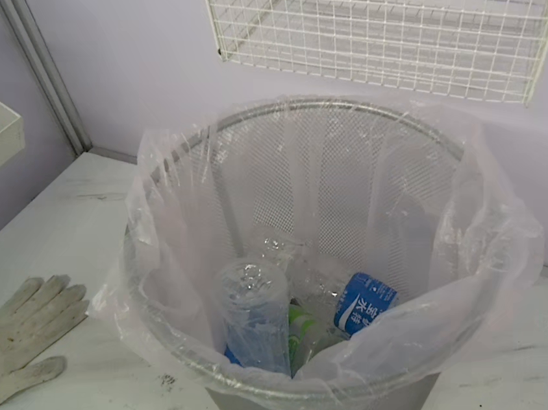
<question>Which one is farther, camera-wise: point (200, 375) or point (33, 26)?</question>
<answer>Point (33, 26).</answer>
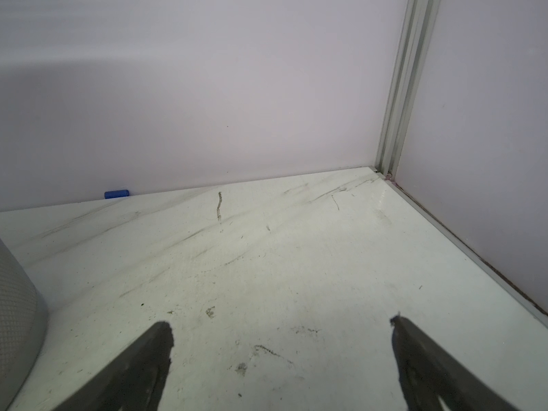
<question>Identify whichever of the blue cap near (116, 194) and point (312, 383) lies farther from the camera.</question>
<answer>The blue cap near (116, 194).</answer>
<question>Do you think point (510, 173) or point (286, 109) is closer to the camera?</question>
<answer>Point (510, 173).</answer>
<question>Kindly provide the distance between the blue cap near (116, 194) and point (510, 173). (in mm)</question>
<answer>563 mm.</answer>
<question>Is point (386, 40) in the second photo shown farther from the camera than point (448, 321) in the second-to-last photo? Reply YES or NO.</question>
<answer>YES.</answer>
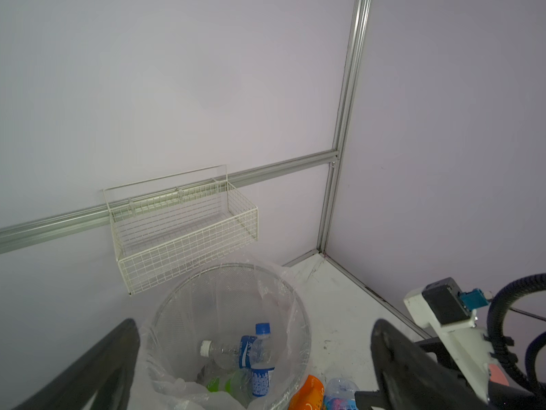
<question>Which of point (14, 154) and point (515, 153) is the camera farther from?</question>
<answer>Point (515, 153).</answer>
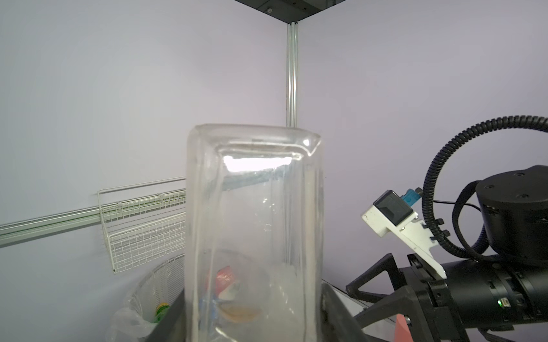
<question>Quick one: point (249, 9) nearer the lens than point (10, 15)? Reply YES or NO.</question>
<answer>NO.</answer>
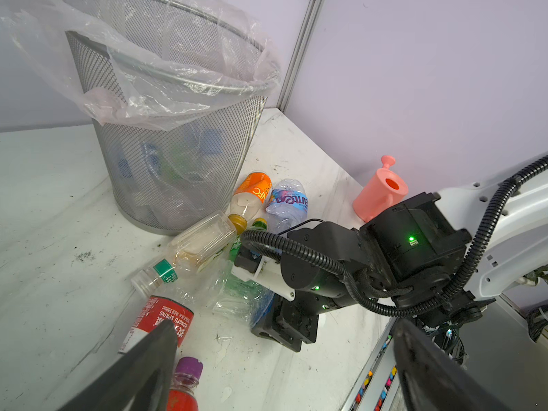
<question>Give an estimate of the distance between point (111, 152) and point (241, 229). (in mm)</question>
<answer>233 mm.</answer>
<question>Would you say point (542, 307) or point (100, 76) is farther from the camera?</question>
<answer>Point (542, 307).</answer>
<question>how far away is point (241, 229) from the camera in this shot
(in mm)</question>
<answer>459 mm.</answer>
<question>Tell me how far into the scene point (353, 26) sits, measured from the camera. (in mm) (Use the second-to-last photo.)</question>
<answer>724 mm.</answer>
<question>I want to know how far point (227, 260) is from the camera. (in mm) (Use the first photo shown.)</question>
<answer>438 mm.</answer>
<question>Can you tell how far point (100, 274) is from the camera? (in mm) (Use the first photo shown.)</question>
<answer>659 mm.</answer>
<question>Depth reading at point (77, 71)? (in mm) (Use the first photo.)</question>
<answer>788 mm.</answer>
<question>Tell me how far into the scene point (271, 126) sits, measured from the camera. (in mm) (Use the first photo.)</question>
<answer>405 mm.</answer>
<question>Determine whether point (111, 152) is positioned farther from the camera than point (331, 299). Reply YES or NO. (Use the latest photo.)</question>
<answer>YES.</answer>
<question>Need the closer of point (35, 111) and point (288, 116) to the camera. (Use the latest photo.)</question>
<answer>Point (35, 111).</answer>
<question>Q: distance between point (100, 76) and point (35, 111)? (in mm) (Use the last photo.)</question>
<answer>415 mm.</answer>
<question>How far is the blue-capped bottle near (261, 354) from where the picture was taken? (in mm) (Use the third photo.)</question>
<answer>486 mm.</answer>
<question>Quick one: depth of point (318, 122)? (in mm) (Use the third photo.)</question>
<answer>727 mm.</answer>
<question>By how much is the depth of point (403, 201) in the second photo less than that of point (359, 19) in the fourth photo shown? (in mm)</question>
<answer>368 mm.</answer>
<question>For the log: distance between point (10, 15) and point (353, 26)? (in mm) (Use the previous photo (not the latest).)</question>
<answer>837 mm.</answer>
